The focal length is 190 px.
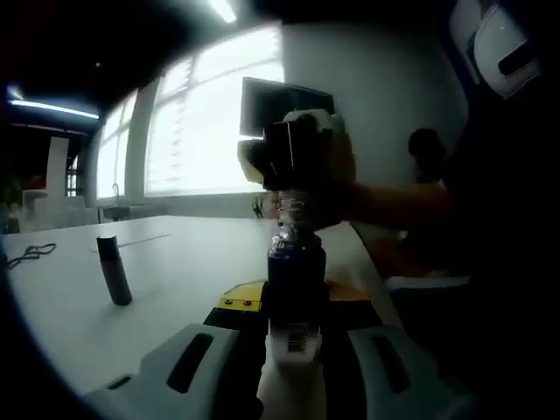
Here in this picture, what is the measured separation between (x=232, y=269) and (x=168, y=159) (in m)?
1.856

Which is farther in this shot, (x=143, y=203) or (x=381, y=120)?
(x=143, y=203)

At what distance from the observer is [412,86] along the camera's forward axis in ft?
3.075

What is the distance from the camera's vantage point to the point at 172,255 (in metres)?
0.334

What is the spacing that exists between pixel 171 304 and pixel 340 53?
1.723 m

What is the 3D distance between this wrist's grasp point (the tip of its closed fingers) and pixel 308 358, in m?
0.064

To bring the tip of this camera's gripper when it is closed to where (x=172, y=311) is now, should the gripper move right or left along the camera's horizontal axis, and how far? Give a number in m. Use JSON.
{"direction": "left", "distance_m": 0.123}

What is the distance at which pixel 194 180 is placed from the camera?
5.029 ft

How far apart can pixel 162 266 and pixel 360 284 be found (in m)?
0.336

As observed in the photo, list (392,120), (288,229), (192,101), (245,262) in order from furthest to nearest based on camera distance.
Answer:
1. (192,101)
2. (392,120)
3. (245,262)
4. (288,229)

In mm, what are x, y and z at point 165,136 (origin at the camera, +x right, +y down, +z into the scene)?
(-1330, -770, 1644)

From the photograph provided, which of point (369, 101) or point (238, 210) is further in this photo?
point (238, 210)

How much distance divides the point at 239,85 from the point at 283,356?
176.6cm

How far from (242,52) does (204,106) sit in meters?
0.682

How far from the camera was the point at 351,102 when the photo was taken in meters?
1.103

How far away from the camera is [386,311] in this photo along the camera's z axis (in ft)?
0.514

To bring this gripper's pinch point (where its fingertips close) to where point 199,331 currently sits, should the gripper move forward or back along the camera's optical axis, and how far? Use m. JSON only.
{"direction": "back", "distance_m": 0.067}

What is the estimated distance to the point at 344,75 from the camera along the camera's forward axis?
1.095 meters

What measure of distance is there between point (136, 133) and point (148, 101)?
1.560 ft

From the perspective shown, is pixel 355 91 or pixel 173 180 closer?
pixel 355 91

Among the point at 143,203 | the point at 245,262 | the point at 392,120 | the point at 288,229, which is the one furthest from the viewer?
the point at 143,203

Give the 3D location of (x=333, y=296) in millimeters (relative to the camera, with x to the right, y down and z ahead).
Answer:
(26, 48, 89)

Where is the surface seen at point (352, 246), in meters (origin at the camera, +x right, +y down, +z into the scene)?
(0.158, 0.097, 0.416)

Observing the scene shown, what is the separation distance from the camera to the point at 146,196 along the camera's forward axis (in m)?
1.787

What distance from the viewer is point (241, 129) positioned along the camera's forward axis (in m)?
0.895

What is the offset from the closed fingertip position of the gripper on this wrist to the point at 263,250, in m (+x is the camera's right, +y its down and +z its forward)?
(-0.047, 0.050, 0.282)

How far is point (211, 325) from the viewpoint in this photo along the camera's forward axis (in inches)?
2.53
